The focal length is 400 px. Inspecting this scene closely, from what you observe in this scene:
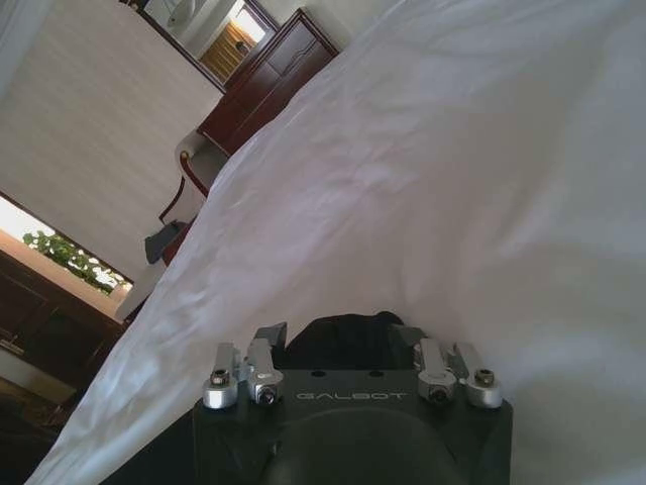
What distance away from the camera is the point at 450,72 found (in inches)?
15.52

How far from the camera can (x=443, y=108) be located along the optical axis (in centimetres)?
35.7

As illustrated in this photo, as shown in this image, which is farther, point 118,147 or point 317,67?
point 118,147

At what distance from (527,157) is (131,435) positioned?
439 mm

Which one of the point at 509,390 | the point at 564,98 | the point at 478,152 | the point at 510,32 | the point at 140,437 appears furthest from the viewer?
the point at 140,437

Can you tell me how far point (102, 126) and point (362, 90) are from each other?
3.632 metres

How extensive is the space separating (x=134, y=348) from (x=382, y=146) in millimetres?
459

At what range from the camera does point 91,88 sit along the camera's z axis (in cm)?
333.5

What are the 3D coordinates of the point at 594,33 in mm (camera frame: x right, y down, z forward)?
(167, -130, 240)

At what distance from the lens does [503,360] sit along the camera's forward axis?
154 millimetres

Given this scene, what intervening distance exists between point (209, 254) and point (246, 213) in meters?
0.093

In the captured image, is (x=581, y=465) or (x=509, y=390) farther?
(x=509, y=390)

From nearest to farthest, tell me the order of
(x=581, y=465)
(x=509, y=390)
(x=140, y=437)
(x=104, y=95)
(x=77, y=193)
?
1. (x=581, y=465)
2. (x=509, y=390)
3. (x=140, y=437)
4. (x=104, y=95)
5. (x=77, y=193)

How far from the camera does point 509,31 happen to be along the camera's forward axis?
1.161 ft

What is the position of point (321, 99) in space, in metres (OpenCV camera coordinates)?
(0.005, -0.324, 0.871)

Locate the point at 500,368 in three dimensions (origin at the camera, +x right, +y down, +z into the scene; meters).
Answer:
(0.070, 0.047, 0.153)

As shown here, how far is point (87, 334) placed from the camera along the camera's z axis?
178.13 inches

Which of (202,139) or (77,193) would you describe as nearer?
(202,139)

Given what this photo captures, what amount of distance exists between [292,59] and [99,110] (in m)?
1.863

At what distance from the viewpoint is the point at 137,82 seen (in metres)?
3.298

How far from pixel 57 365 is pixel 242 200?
4524 millimetres

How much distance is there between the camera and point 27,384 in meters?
4.206

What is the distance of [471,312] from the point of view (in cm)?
18.0
